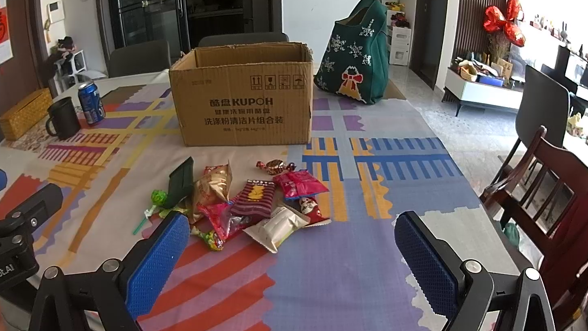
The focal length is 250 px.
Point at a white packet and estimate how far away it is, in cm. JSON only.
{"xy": [275, 226], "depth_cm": 26.1}
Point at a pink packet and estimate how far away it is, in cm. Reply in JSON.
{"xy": [299, 183], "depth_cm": 30.9}
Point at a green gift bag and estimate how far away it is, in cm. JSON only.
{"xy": [356, 65], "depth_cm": 52.9}
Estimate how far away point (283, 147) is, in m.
0.43
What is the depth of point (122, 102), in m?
0.63
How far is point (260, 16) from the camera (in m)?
1.61
